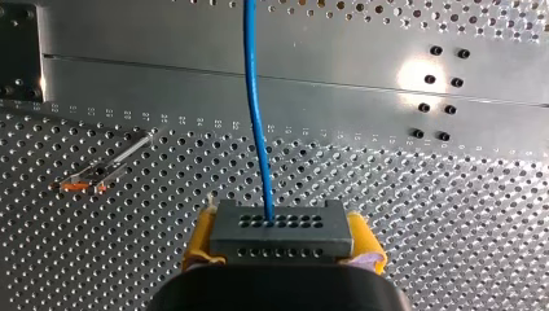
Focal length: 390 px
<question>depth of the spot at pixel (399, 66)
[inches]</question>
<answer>17 in, roughly.</answer>
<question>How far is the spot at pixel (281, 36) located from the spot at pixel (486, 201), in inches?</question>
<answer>Looks like 12 in.</answer>
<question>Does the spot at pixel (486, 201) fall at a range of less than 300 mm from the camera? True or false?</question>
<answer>false</answer>
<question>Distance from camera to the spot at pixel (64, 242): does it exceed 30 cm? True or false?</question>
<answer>true</answer>
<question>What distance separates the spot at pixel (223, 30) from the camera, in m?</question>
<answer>Approximately 0.41 m.</answer>
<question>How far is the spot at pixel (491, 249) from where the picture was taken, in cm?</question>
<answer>Maybe 49 cm.</answer>
